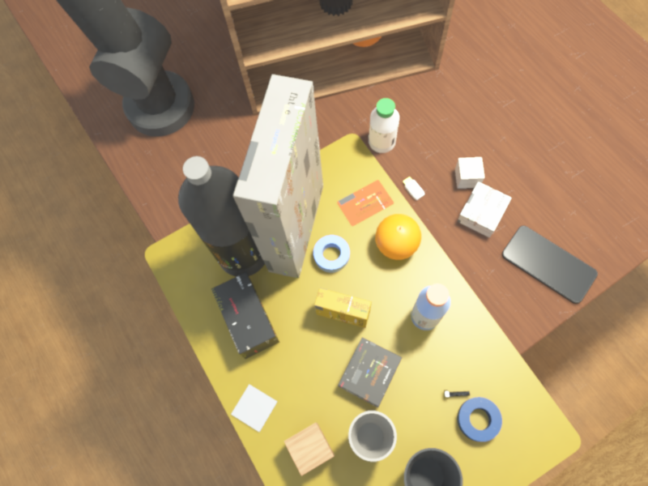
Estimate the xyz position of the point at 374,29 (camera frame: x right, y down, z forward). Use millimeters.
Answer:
(84, -354, 929)

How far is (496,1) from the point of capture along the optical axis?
111.4cm

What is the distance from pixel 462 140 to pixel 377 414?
20.25 inches

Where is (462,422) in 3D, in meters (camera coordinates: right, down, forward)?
(0.206, 0.266, 0.830)

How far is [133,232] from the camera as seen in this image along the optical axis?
1650mm

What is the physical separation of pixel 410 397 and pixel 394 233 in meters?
0.254

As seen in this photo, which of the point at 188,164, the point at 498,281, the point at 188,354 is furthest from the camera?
the point at 188,354

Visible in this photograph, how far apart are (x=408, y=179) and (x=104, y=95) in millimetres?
604

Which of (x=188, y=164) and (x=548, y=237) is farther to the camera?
(x=548, y=237)

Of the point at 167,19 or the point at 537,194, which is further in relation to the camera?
the point at 167,19

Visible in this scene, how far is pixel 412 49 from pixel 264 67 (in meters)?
0.286

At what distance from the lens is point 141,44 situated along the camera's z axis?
87.9 centimetres

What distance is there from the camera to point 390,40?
1.082 meters

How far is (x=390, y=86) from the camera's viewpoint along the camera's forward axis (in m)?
1.058

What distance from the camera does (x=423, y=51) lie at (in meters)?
1.071

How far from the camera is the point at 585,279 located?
90.6 centimetres

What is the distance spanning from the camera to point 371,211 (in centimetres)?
97.1
